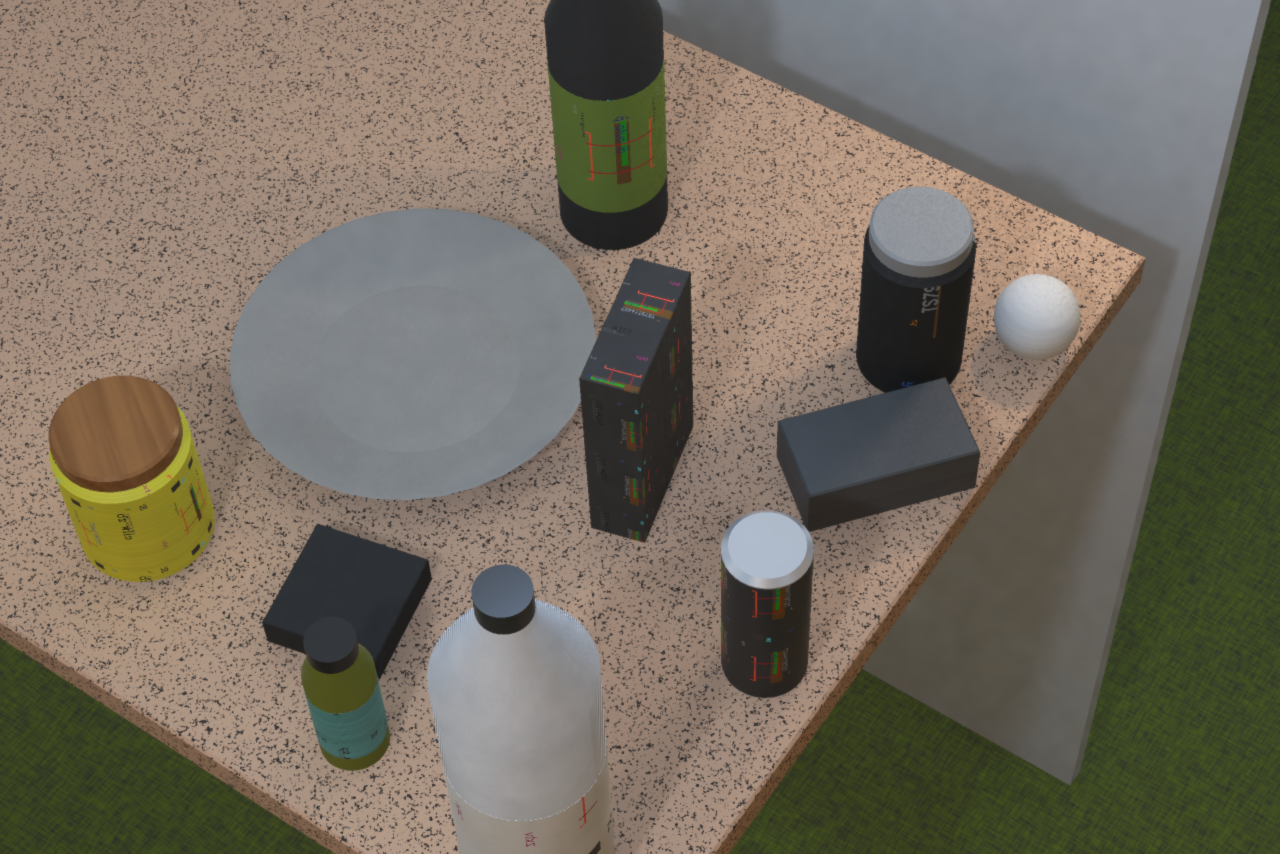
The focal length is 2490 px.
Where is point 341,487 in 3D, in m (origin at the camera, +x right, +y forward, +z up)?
(-0.190, 1.579, -0.038)

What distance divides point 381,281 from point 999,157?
19.08 inches

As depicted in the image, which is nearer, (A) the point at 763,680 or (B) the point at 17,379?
(A) the point at 763,680

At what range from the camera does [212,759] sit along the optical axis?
149.8cm

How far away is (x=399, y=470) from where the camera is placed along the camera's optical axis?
1.602 m

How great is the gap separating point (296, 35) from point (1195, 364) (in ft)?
4.262

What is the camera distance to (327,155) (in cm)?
177.6

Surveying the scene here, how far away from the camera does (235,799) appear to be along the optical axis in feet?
8.192

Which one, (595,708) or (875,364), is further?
(875,364)

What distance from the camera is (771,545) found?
1414mm

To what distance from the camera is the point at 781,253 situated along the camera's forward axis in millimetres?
1712

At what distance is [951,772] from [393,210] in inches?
40.21

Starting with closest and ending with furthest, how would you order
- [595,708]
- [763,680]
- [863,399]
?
[595,708]
[763,680]
[863,399]

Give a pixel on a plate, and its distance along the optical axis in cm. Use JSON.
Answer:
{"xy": [411, 354], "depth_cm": 166.5}

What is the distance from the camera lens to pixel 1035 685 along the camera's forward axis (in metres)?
2.381

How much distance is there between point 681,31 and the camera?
198.0 cm

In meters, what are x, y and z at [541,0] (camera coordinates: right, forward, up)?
(-0.074, 1.861, 0.319)

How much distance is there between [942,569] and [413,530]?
86.0 cm
